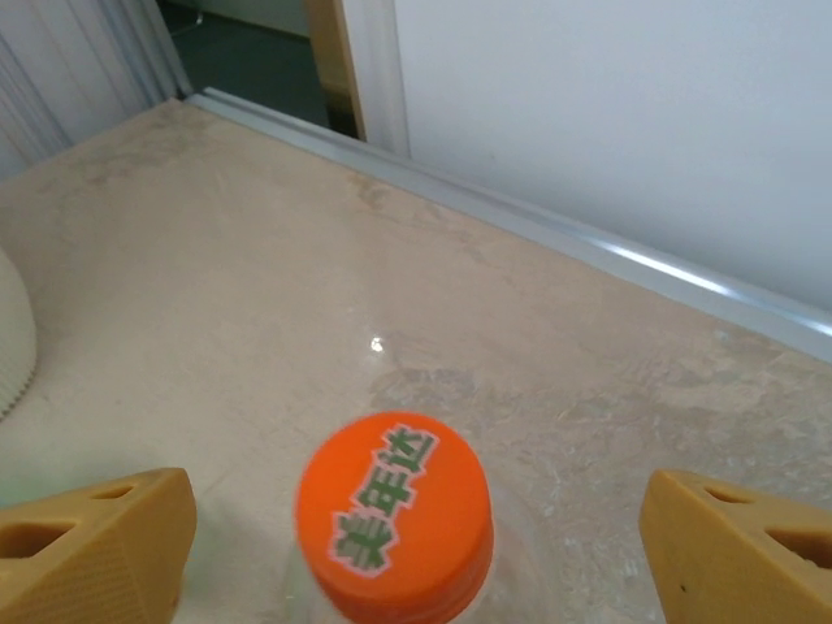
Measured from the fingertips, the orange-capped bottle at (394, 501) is 0.9 in away.
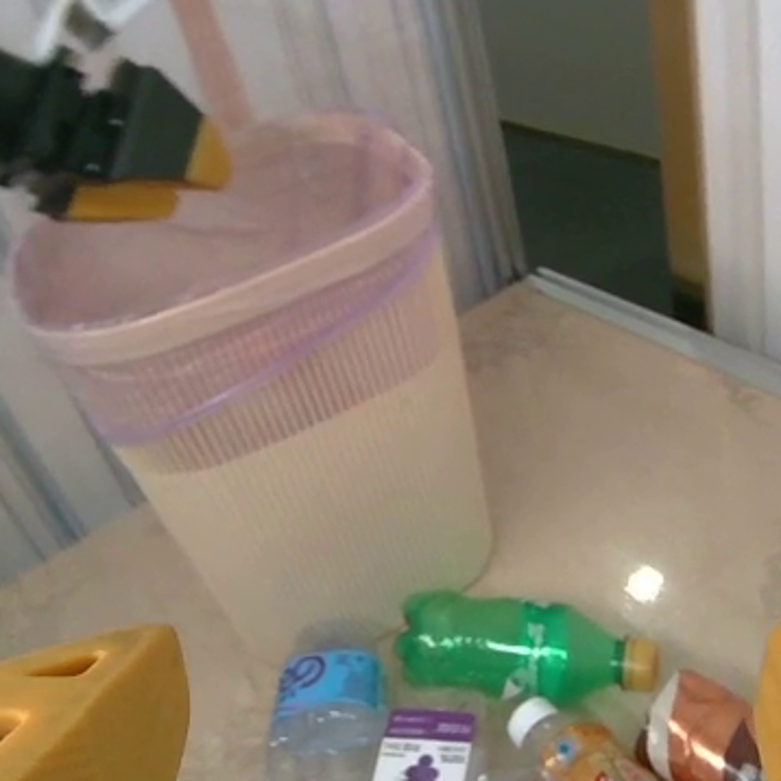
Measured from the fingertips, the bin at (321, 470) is 16.9 in away.
